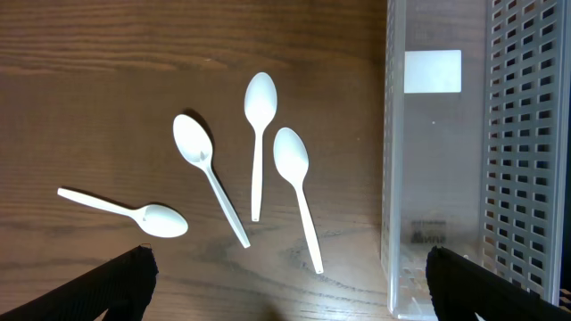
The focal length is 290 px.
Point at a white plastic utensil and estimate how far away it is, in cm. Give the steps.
Pixel: (260, 101)
Edges: (260, 72), (260, 205)
Size in the image = 205 - 72 = 133 px
Actual size ~ 15.1 cm
Depth = focal length * actual size / size in the image = 290 * 15.1 / 133 = 32.9 cm
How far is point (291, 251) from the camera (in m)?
0.331
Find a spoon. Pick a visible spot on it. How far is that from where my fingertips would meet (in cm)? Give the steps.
Where the fingertips would meet: pixel (284, 263), depth ~ 9.5 cm
Spoon: pixel (290, 152), depth ~ 32.5 cm
Ahead = object depth - fingertip depth = 32.5 - 9.5 = 23.0 cm
Right of the fingertips ~ 0.4 cm
Down from the fingertips ~ -4.3 cm
Total distance = sqrt(ahead**2 + right**2 + down**2) = sqrt(23.0**2 + 0.4**2 + (-4.3)**2) = 23.4 cm
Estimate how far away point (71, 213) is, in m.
0.355
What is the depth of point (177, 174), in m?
0.341
